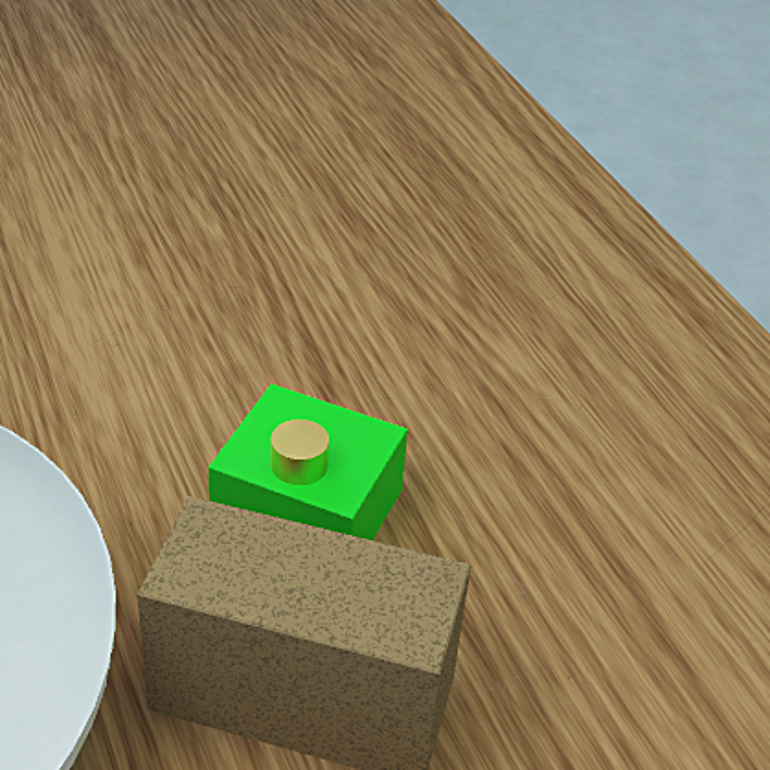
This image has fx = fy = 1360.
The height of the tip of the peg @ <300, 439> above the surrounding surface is 0.016 m.
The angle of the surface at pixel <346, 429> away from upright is 90 degrees.
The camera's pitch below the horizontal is 41 degrees.
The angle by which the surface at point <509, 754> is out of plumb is 90 degrees.
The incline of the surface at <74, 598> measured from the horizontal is 52 degrees.
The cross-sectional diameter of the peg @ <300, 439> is 0.025 m.
